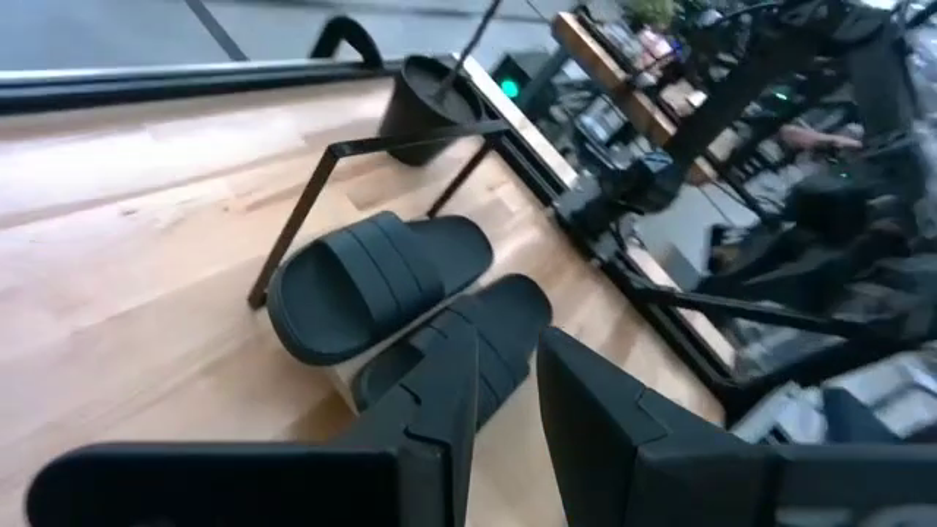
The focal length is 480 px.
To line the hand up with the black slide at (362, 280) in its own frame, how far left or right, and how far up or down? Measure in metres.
left: 0.093 m and down: 0.074 m
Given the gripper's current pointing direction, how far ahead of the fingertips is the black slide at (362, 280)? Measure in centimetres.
23.2 cm
